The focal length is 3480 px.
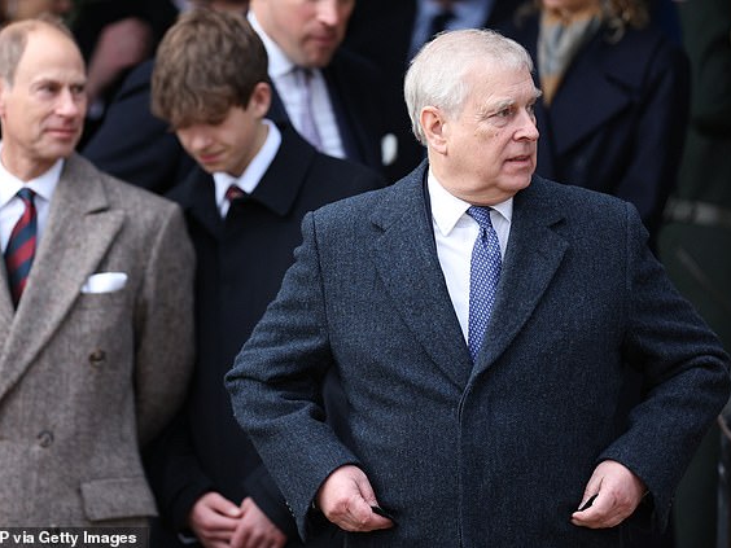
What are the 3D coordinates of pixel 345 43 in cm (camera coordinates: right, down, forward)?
(-8, -89, 1342)

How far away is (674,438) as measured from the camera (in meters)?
7.42

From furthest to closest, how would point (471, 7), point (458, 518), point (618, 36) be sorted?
point (471, 7) → point (618, 36) → point (458, 518)

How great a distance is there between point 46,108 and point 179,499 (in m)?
1.15

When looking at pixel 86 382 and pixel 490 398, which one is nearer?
pixel 490 398

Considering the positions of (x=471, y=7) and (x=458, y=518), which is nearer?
(x=458, y=518)

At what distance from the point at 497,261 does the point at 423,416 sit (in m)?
0.41

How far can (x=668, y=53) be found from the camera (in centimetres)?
1109

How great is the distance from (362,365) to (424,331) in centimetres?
20

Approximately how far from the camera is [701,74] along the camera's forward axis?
12.9 metres

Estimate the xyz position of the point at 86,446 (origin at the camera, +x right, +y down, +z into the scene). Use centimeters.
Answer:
(-73, 45, 914)

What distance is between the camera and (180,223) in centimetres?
959

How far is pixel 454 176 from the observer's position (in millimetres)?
7543

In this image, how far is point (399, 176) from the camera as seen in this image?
476 inches

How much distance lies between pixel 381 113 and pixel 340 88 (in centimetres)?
43

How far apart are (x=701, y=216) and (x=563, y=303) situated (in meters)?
6.21

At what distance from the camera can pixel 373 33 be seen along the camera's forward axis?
13445 millimetres

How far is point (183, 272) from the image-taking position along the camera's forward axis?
9563 mm

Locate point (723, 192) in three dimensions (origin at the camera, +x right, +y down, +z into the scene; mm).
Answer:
(1368, -312, 13304)

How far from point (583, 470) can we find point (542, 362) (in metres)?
0.26

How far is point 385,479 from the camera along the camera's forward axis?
7.44m

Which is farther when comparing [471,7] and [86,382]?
[471,7]

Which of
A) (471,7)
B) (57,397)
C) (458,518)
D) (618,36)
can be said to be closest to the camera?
(458,518)
